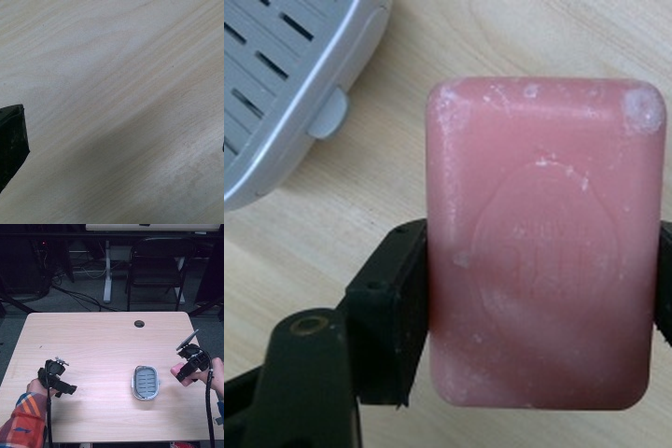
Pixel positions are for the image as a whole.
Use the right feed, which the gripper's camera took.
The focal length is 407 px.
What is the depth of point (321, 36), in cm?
12.4
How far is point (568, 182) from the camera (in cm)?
8.2
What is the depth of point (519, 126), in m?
0.080
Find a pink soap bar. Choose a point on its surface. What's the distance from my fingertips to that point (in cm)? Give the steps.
Where the fingertips would meet: pixel (537, 247), depth ≈ 11.2 cm
Pink soap bar: pixel (542, 245), depth ≈ 8.4 cm
Ahead = object depth − fingertip depth = 8.4 − 11.2 = -2.8 cm
Right of the fingertips ≈ -0.1 cm
Down from the fingertips ≈ -0.2 cm
Total distance = √(ahead² + right² + down²) = √((-2.8)² + (-0.1)² + (-0.2)²) = 2.8 cm
